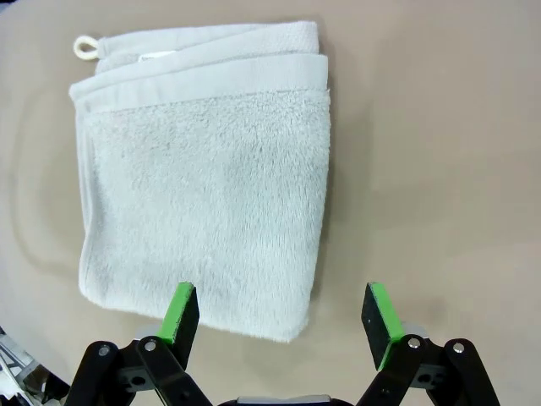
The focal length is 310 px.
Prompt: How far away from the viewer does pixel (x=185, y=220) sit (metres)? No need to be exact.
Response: 0.20 m

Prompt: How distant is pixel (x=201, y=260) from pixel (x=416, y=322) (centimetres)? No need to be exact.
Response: 15 cm

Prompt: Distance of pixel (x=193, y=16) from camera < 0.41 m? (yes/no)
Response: Yes

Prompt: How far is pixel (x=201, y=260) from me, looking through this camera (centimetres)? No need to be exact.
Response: 20 cm

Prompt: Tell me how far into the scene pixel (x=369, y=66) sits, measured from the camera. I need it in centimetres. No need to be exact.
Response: 15 cm

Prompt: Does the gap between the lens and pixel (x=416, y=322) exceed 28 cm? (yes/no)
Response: No

